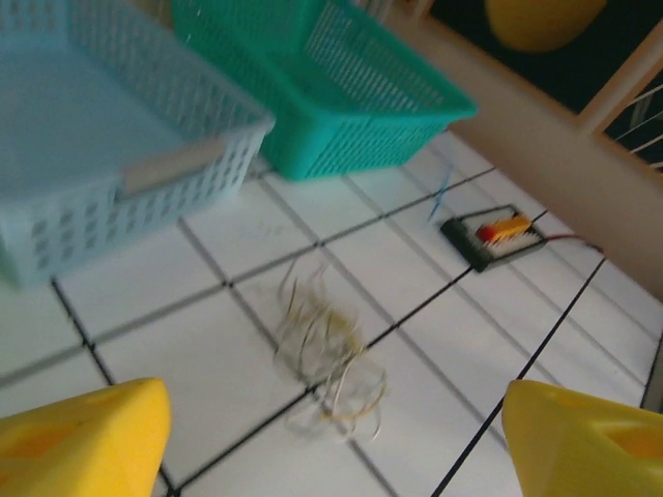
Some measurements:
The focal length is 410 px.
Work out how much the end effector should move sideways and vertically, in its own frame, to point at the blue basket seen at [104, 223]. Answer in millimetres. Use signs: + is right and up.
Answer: (-146, -27)
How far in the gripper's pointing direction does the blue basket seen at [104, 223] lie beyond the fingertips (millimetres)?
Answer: 171
